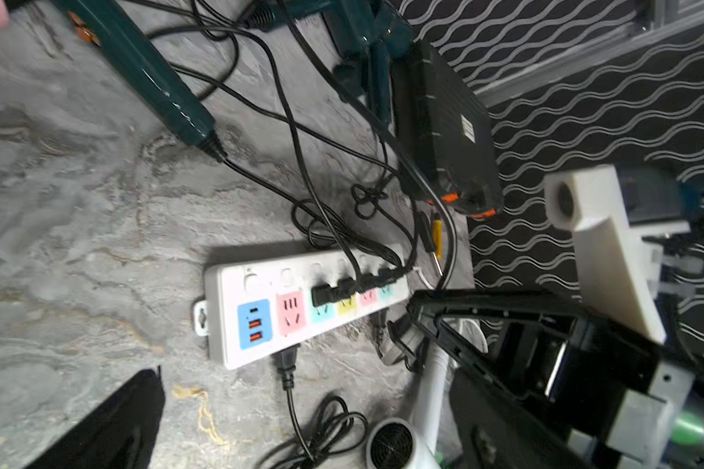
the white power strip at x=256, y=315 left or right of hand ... Left
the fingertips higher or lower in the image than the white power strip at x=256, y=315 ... Lower
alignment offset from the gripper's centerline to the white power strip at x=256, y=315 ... 45mm left and 104mm down
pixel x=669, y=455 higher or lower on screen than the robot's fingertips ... Lower
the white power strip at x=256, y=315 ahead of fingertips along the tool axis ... 136mm
